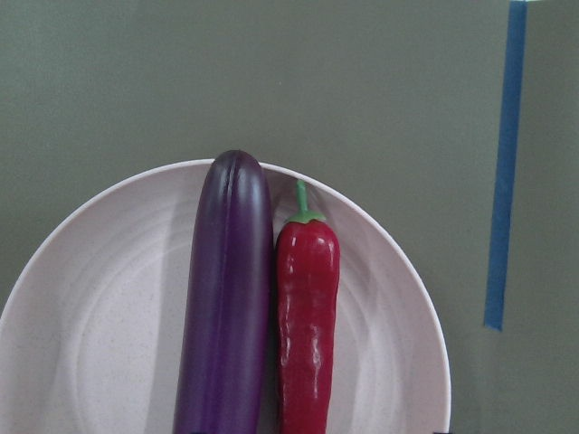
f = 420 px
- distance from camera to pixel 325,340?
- roughly 20 cm
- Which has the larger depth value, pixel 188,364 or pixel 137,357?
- pixel 137,357
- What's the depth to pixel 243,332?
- roughly 19 cm
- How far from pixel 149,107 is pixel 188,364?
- roughly 15 cm
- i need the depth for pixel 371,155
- roughly 24 cm
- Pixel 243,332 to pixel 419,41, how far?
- roughly 19 cm
